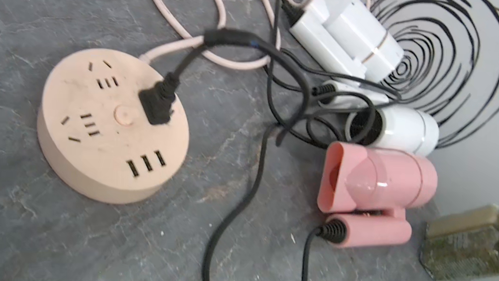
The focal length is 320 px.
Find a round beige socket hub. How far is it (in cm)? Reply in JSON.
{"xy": [114, 155], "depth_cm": 22.3}
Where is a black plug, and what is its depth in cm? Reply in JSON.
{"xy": [159, 97], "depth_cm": 23.5}
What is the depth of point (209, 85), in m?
0.337
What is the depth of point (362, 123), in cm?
41.9
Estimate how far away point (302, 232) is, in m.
0.337
